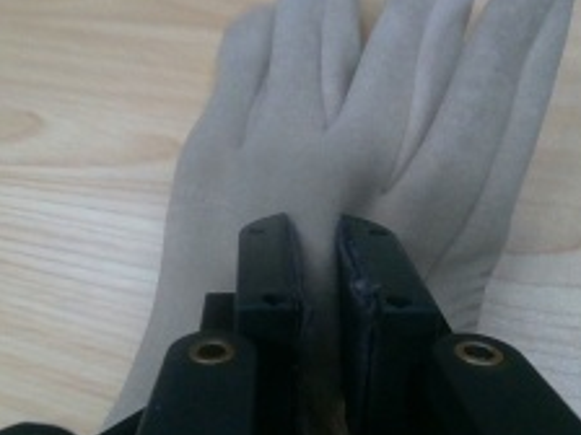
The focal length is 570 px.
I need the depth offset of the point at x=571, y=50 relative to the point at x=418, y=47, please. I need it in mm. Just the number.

58

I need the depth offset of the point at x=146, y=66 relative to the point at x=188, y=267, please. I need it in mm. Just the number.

81

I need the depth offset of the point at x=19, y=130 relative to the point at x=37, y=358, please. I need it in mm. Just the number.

41

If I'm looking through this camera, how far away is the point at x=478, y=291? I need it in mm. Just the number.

132

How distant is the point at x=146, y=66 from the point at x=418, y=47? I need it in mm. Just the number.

103

